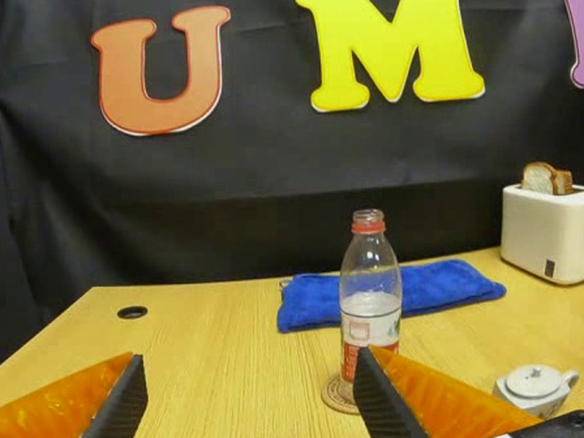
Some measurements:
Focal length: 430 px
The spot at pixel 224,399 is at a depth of 40 centimetres.
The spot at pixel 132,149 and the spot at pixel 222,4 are 37 centimetres apart.
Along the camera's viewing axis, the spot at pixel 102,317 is 61 centimetres out.
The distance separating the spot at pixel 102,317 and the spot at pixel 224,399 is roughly 32 centimetres.
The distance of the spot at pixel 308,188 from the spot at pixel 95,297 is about 46 centimetres.
